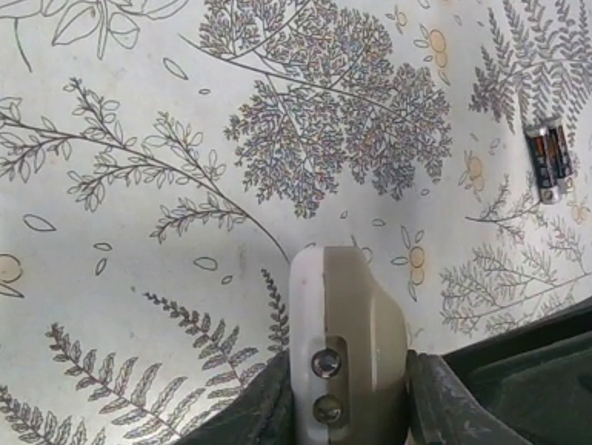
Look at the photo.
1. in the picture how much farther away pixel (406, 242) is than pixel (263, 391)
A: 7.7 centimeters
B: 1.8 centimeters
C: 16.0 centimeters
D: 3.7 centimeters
C
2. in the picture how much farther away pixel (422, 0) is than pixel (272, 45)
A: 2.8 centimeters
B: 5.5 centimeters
B
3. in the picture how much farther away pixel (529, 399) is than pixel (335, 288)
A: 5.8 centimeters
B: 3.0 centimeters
A
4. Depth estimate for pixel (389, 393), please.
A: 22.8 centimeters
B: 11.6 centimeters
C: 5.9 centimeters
B
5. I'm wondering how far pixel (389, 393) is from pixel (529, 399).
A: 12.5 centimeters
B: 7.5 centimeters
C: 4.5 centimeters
B
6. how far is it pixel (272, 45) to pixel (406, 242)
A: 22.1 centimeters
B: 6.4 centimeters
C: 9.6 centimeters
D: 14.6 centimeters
C
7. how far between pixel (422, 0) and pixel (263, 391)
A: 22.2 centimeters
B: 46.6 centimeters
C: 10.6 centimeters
A
